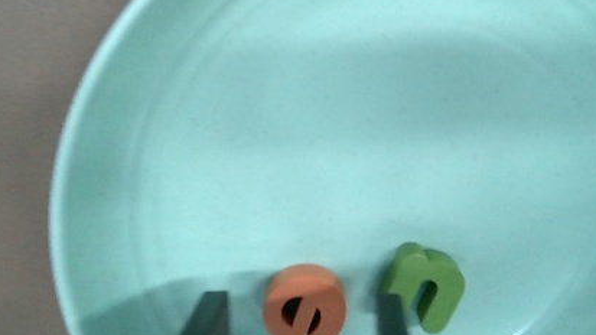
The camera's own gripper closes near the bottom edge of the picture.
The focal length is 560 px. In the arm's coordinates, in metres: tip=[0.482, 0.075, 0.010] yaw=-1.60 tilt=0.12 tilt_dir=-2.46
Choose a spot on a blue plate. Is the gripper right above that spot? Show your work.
Blue plate: at (458, 55)
Going straight down, the gripper lands at: (304, 319)
Error right in the picture: about 0.046 m
Error up in the picture: about 0.078 m
Picture right, in the arm's axes = (cos(yaw), sin(yaw)) = (cos(-1.60), sin(-1.60)) = (-0.029, -1.000)
Picture up, in the arm's axes = (-sin(yaw), cos(yaw)) = (1.000, -0.029)
Move = error right * picture right + error up * picture up = 0.046 * (-0.029, -1.000) + 0.078 * (1.000, -0.029) = (0.077, -0.048) m
Target = tip + move = (0.482, 0.075) + (0.077, -0.048) = (0.559, 0.027) m
Length of the move = sqrt(0.077^2 + (-0.048)^2) = 0.091 m
Lined up (within 0.02 m)? 0.091 >= 0.02, so no
